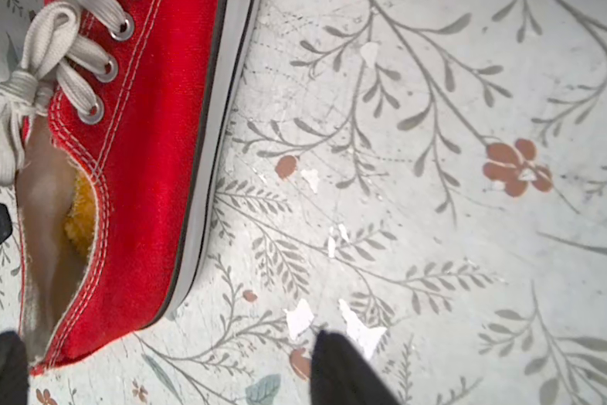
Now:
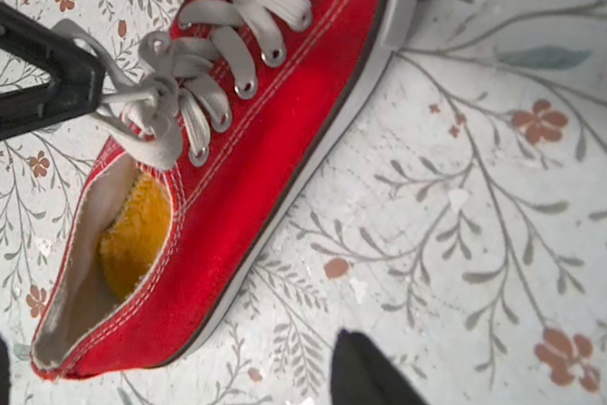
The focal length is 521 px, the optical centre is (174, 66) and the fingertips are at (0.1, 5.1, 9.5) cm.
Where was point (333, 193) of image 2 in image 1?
[260, 96]
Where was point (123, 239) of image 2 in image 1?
[85, 217]
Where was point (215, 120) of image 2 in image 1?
[97, 72]
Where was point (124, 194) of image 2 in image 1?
[69, 174]
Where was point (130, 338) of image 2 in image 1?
[105, 307]
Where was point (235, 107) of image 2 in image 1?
[116, 52]
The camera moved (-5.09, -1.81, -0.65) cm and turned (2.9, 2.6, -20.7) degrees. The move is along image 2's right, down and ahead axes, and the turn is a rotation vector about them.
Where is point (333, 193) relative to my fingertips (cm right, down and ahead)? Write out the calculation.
Same point in image 1: (260, 96)
Lens distortion: small
With the camera's turn undone = (260, 96) rotated by (-2.9, -2.6, 20.7) degrees = (216, 146)
Shift in x = 216 - 333 = -117 px
Pixels from centre = 216 - 174 = 42 px
Depth = (focal length * move right - pixels from centre * move ahead) / shift = (521 * (-5.09) - 42 * (-0.65)) / (-117) = (-2651.89 - (-27.3)) / (-117) = -2624.59 / (-117) = 22.4 cm
Right of the camera ~ 6.8 cm
Down from the camera ~ 5.1 cm
From the fingertips = (right, down, depth) - fingertips = (6.8, 5.1, 22.4) - (0.1, 5.1, 9.5) = (6.7, 0.0, 12.9) cm
Between the fingers? no
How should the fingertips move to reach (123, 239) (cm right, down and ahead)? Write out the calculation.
Same point in image 1: (85, 217)
Lens distortion: small
With the camera's turn undone = (85, 217) rotated by (-2.9, -2.6, 20.7) degrees = (6, 200)
Shift in x = 6 - 123 = -117 px
Pixels from centre = 6 - 174 = -168 px
Depth = (focal length * move right - pixels from centre * move ahead) / shift = (521 * (-5.09) - (-168) * (-0.65)) / (-117) = (-2651.89 - 109.2) / (-117) = -2761.09 / (-117) = 23.6 cm
Right of the camera ~ -2.3 cm
Down from the camera ~ 7.3 cm
From the fingertips = (right, down, depth) - fingertips = (-2.3, 7.3, 23.6) - (0.1, 5.1, 9.5) = (-2.4, 2.2, 14.1) cm
Between the fingers? no
